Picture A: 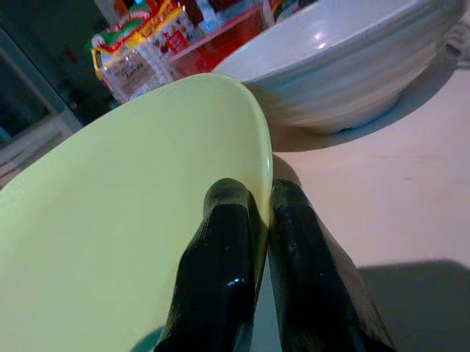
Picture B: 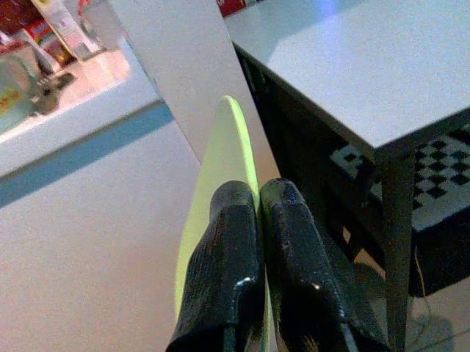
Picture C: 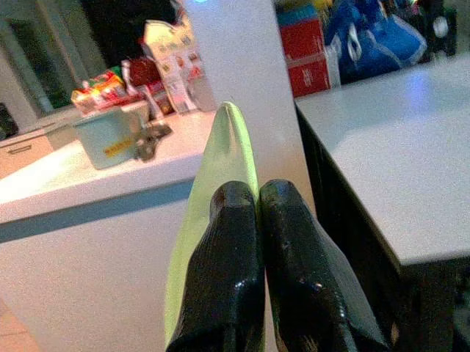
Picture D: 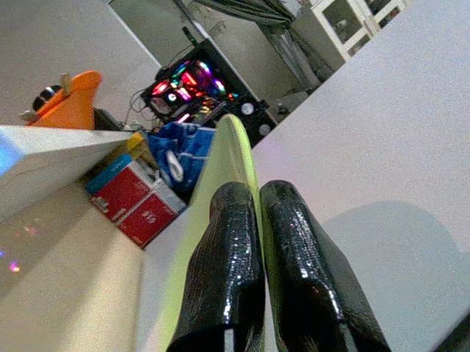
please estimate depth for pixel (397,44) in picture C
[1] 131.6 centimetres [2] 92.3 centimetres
2
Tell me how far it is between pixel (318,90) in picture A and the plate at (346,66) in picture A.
1.7 centimetres.
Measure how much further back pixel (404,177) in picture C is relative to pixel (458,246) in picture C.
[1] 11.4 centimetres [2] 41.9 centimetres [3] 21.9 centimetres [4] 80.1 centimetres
1
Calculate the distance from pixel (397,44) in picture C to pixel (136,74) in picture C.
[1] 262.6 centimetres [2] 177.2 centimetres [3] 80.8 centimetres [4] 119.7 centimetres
3
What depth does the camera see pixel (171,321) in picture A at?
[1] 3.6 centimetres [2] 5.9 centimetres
2
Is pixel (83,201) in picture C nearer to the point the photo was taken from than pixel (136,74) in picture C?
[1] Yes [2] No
1
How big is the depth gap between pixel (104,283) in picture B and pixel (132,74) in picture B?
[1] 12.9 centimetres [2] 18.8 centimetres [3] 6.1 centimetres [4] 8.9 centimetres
2
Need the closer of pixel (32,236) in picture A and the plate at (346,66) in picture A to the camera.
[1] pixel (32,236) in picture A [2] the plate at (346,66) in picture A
2
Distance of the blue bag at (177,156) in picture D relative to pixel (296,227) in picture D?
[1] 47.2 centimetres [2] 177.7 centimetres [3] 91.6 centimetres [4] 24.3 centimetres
3
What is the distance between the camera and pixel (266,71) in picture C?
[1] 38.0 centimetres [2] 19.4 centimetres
1
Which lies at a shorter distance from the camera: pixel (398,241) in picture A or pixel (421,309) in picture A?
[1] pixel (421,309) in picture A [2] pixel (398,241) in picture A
1
